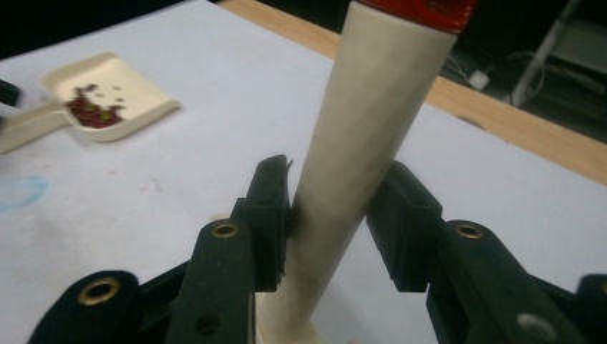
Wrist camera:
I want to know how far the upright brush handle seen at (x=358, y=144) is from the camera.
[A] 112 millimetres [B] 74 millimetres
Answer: [B]
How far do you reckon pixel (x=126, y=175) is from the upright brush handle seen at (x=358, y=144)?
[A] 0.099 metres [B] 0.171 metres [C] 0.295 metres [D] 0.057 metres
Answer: [C]
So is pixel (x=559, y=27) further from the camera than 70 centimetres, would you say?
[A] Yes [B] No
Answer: [A]
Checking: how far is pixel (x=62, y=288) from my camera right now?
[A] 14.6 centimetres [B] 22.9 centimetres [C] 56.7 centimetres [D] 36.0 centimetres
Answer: [B]
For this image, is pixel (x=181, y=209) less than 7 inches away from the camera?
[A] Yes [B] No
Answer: [B]
